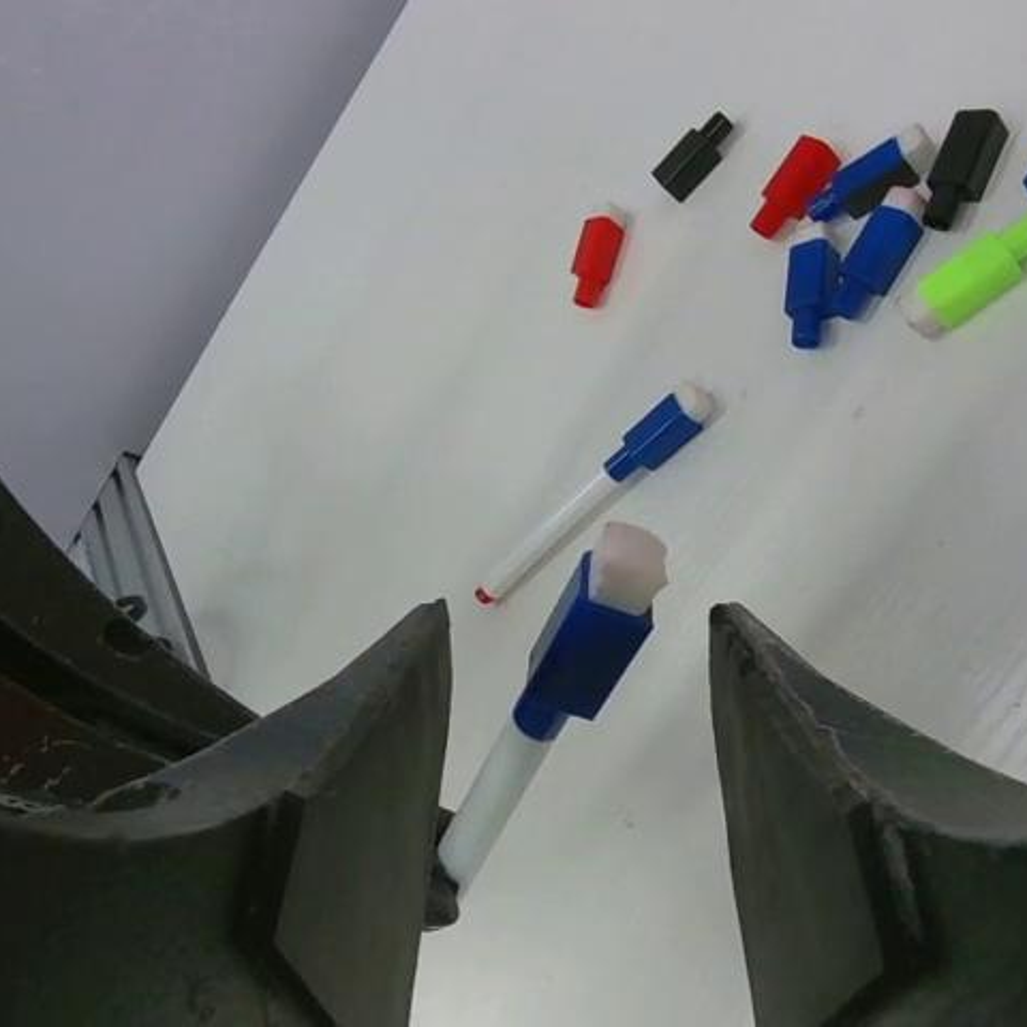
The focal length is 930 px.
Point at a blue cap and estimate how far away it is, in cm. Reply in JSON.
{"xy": [589, 640], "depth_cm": 13.7}
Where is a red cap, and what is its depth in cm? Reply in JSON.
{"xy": [809, 161], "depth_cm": 29.8}
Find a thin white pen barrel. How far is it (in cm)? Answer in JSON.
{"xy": [602, 486], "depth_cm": 31.9}
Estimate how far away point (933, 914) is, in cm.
5.3
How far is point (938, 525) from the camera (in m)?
0.240
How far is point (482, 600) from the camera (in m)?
0.346
